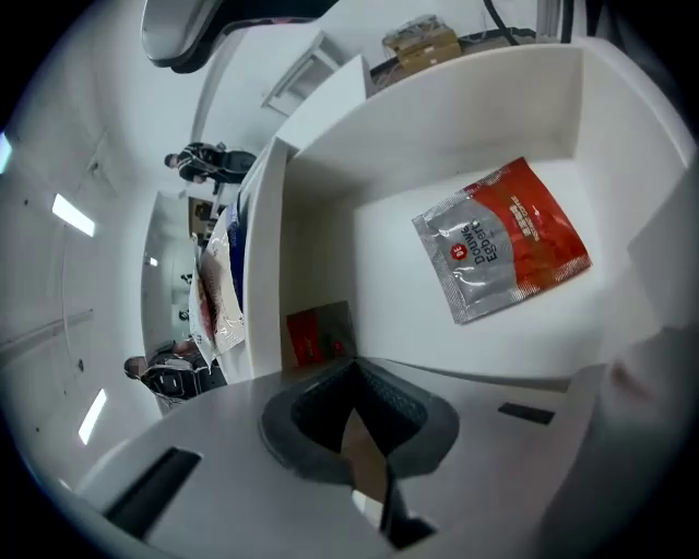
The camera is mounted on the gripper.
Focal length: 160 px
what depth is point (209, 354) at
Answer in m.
approximately 0.096 m
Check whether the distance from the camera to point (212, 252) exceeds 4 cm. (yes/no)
yes
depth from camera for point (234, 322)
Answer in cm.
approximately 7.9 cm
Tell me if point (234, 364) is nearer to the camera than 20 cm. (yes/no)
yes
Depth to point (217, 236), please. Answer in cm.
approximately 9.5 cm
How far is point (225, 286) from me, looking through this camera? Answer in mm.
approximately 82 mm
